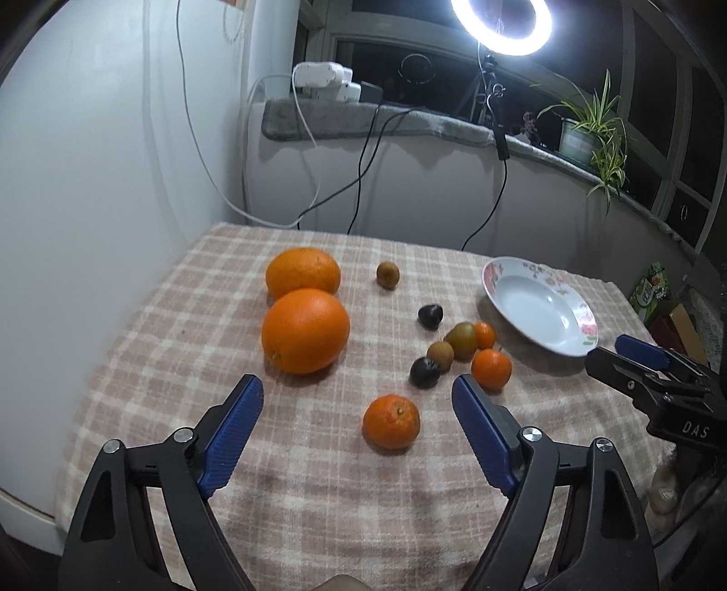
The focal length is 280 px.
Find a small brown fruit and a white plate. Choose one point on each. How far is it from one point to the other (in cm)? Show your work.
Small brown fruit: at (387, 272), depth ~ 31.1 cm
White plate: at (526, 292), depth ~ 33.7 cm
Offset across the image ~ 20.2 cm
Depth offset = 33.7 - 31.1 = 2.6 cm
Distance = sqrt(offset across the image**2 + depth offset**2) = sqrt(20.2**2 + 2.6**2) = 20.4 cm
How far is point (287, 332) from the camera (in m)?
0.191
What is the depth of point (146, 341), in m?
0.217
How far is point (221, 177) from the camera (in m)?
0.410
